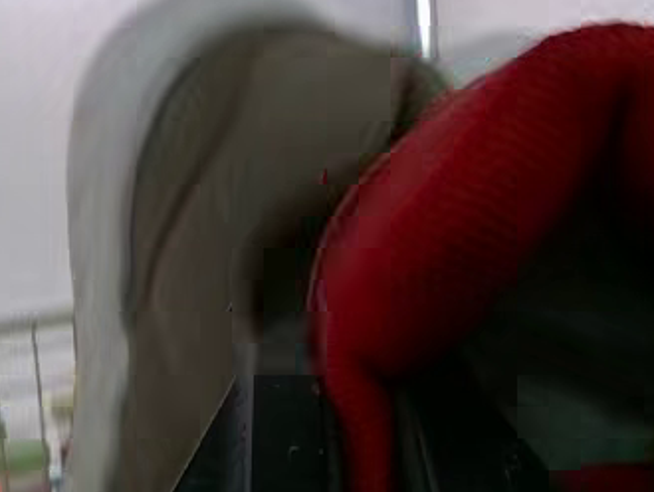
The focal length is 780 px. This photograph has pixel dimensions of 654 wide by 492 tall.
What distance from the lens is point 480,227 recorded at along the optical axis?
0.224 ft

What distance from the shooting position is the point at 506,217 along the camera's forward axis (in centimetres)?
6.8

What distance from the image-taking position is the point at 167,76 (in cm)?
17.3

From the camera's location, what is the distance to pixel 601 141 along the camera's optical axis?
0.238 feet

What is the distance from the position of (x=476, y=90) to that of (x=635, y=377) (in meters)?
0.04

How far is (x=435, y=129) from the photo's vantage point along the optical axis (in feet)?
0.24

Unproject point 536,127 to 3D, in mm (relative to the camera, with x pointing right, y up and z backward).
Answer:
(18, 10, -69)

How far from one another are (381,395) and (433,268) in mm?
12

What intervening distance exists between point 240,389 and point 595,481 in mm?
40

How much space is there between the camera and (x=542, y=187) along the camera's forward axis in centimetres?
6.9

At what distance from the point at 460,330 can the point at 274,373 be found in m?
0.02

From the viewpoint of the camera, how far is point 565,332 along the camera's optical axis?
8.8 centimetres

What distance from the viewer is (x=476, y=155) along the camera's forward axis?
2.68 inches

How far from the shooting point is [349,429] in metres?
0.07

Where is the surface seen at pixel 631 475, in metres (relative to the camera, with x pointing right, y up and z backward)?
(0.031, -0.024, -0.083)

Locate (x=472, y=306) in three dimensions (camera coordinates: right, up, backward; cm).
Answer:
(1.3, -0.6, -7.2)

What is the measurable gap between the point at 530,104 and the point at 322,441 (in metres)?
0.03
